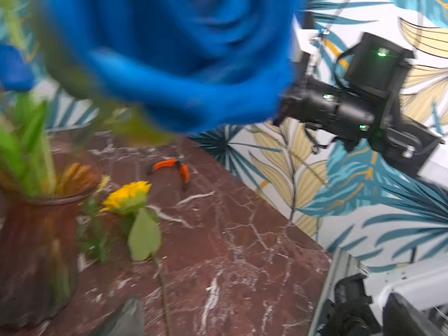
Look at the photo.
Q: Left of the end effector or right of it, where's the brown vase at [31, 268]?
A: left
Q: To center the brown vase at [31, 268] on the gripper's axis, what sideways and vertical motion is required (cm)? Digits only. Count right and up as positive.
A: [-25.9, -15.8]
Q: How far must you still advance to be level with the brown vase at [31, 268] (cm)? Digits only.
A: 15.2
